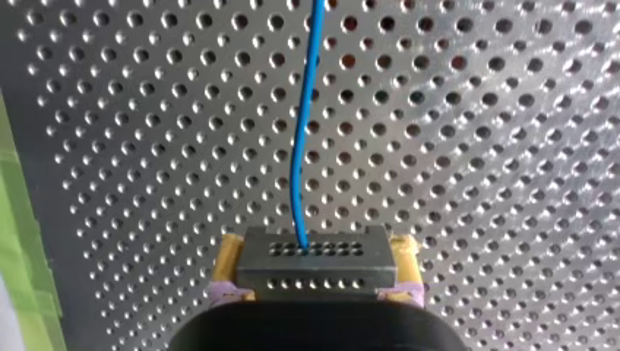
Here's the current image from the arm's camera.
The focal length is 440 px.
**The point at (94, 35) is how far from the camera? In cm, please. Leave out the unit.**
25

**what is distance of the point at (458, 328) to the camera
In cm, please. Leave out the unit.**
33

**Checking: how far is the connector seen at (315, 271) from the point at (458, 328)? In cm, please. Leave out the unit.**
26

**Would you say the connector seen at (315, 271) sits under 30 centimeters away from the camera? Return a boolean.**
True

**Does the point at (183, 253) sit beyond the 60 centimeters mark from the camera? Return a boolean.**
False

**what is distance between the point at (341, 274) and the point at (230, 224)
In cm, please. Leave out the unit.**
21

